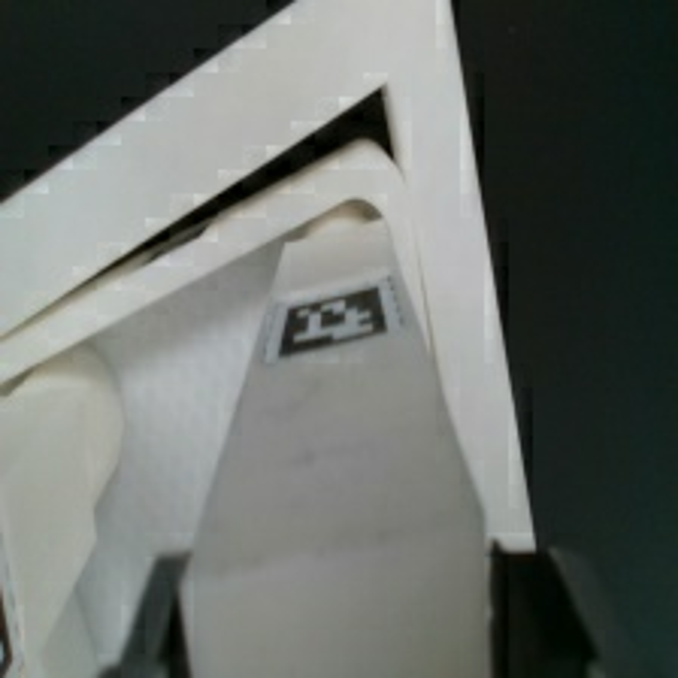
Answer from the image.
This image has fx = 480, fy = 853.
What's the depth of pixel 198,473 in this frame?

Roughly 18.5 centimeters.

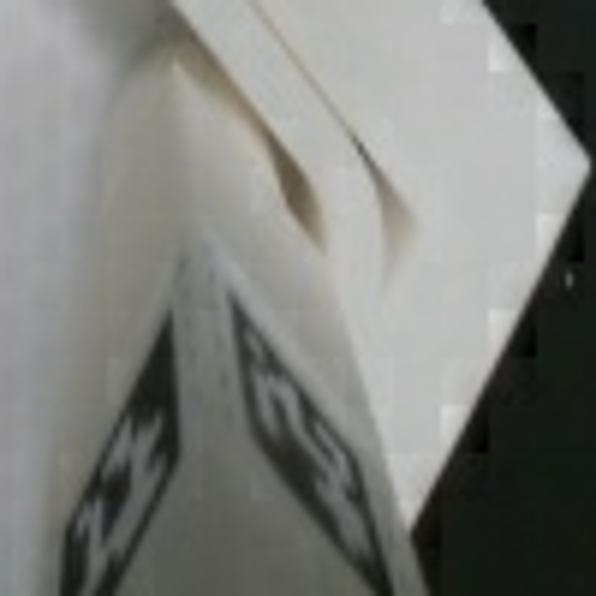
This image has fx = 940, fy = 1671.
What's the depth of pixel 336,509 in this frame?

Roughly 9.6 centimeters.

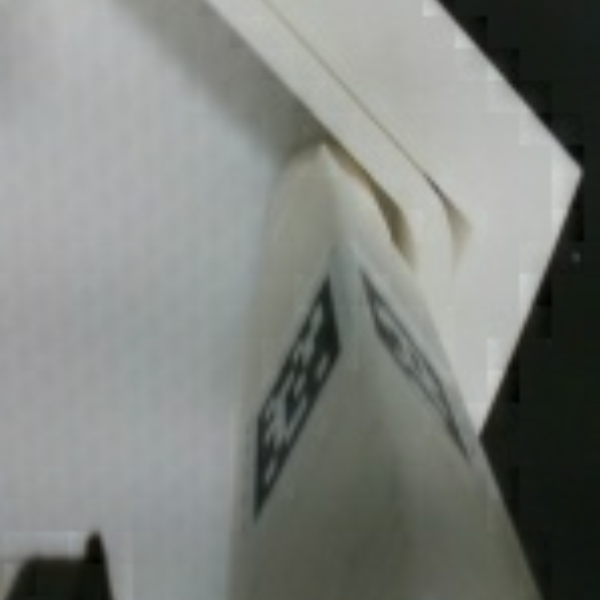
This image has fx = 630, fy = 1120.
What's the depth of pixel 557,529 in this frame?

Roughly 20.5 centimeters.

